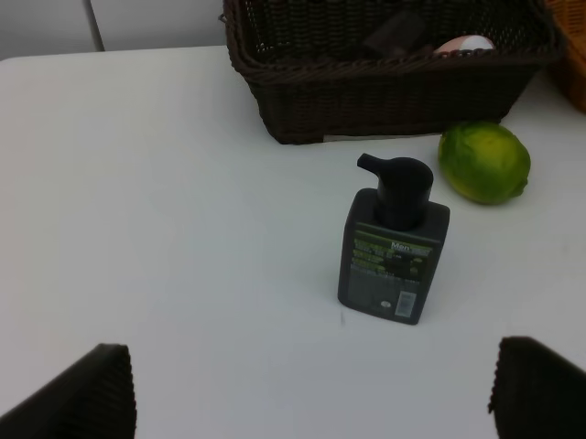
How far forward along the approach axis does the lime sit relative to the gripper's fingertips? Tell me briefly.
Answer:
Still 0.340m.
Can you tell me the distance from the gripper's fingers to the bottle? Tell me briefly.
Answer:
Approximately 0.232m.
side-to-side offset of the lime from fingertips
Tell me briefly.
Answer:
Roughly 0.153m to the right for the lime.
